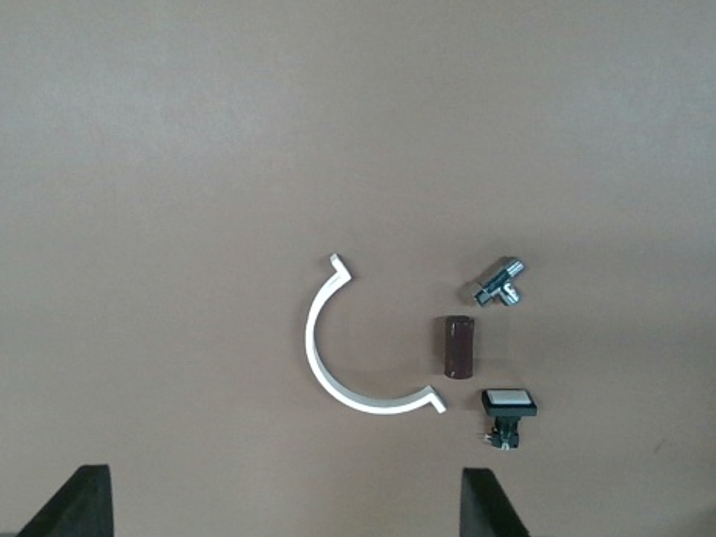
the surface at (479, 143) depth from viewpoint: 0.599 m
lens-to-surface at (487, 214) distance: 0.612 m
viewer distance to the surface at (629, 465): 0.665 m
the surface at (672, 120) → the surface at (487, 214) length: 0.200 m
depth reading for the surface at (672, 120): 0.600 m
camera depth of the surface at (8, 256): 0.609 m
